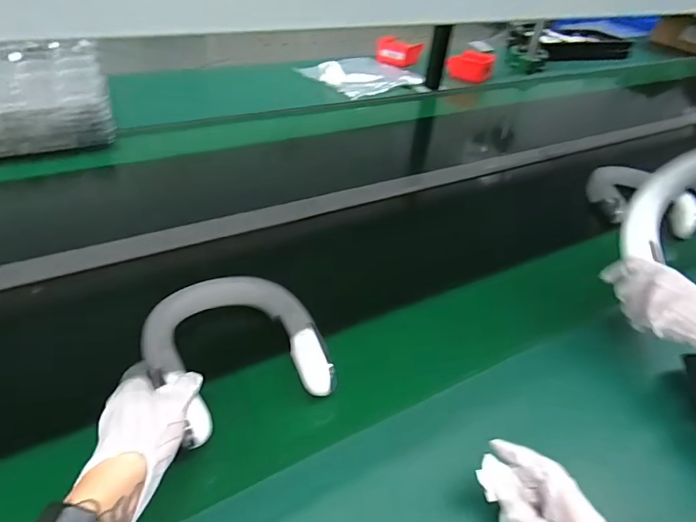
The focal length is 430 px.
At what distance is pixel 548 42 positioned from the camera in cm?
181.5

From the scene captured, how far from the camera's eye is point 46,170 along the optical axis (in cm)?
90.5

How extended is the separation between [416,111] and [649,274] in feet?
3.226

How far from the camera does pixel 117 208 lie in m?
1.090

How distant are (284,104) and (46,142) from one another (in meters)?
0.610

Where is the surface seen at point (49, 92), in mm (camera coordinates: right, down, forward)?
(-600, -339, 867)

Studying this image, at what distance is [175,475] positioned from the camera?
471 millimetres

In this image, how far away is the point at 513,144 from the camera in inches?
73.87

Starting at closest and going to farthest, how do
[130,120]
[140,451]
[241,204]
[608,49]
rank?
[140,451] < [130,120] < [241,204] < [608,49]

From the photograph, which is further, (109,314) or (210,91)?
(210,91)

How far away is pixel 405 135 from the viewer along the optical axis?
1.431 m

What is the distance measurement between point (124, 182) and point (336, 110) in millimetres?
609

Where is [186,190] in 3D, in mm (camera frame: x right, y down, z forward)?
(-451, -197, 1201)

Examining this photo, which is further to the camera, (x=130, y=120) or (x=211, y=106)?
(x=211, y=106)

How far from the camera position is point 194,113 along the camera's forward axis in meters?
1.153

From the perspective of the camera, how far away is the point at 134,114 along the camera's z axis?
106.6cm

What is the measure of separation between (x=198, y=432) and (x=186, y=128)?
92.2cm

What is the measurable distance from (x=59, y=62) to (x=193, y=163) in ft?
1.167

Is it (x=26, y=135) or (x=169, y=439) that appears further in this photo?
(x=26, y=135)

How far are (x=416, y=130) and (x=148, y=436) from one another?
130.7 centimetres

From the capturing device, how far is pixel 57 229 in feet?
3.281

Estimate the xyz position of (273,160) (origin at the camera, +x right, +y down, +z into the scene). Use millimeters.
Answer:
(-223, -301, 1292)

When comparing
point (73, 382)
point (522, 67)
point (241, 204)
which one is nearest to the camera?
point (73, 382)
